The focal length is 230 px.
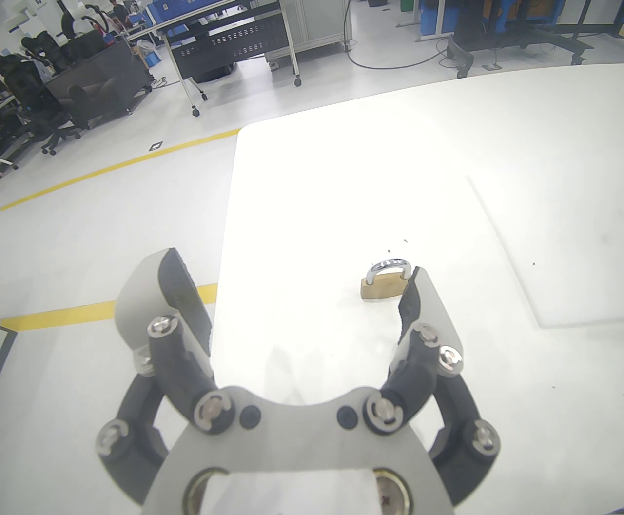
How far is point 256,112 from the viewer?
78.81 inches

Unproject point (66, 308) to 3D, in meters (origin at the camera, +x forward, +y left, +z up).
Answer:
(1.208, 1.311, -0.286)

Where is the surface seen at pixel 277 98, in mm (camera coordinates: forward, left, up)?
(2076, 235, 1436)

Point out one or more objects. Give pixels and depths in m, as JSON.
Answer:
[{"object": "thin white mat", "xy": [535, 245], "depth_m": 0.228}, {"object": "padlock", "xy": [383, 283], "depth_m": 0.208}]

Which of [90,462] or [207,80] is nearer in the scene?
[90,462]

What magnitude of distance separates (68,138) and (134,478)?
4.484 m

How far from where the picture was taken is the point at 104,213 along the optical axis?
1644mm

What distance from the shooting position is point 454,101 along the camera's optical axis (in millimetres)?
382

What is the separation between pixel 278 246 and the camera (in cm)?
29.0

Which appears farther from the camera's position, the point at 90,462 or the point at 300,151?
the point at 90,462

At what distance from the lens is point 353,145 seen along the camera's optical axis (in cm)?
36.8

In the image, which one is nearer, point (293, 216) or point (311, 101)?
point (293, 216)

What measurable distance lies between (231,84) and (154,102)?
1.115m

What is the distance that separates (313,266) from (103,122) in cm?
410.0

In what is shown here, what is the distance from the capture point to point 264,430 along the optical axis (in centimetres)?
5.5

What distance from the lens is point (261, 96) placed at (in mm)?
2178

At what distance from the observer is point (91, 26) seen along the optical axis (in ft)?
8.575

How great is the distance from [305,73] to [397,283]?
2783 mm
